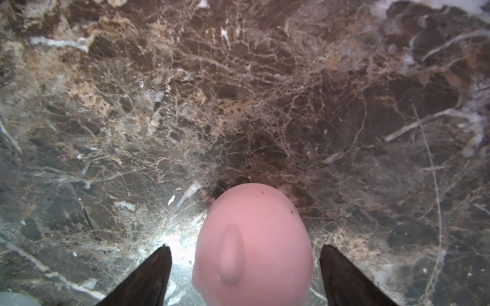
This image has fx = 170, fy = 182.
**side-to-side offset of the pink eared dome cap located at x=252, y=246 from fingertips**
3 mm to the right

